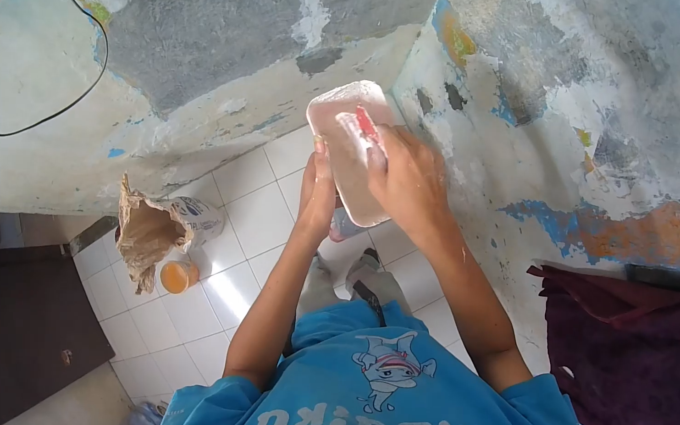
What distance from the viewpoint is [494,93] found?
0.678 m

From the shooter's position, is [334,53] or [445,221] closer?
[445,221]

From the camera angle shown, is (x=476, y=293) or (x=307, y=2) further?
(x=307, y=2)

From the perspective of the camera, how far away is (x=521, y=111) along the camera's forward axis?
2.018 feet

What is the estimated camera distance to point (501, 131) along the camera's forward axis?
729mm

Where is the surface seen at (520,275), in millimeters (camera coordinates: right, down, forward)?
(713, 249, 930)

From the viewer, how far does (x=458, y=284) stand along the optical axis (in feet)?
1.002

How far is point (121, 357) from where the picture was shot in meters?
1.192

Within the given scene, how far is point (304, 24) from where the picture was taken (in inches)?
23.87

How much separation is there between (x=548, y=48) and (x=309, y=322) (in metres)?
0.783

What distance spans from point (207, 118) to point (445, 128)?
2.957 feet

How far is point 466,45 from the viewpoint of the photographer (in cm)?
67.6

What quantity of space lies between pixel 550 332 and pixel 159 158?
1.641 metres

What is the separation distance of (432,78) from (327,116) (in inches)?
30.22

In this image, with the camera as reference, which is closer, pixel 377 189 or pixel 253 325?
pixel 377 189

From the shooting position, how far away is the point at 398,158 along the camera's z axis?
0.276 metres

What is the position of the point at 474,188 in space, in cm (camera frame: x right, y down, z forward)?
(54.3, -9.5, 104.8)

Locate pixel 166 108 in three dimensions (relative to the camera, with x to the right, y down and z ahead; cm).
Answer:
(-49.6, -29.7, 65.8)

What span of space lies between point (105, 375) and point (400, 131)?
2121 mm

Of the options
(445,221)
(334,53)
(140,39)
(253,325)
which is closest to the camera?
(445,221)

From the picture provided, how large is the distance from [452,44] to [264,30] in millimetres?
577

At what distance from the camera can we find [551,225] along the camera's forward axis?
66.3 cm

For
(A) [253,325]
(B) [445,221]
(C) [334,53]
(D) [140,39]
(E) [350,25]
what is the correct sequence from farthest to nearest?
(C) [334,53] > (E) [350,25] > (D) [140,39] > (A) [253,325] > (B) [445,221]
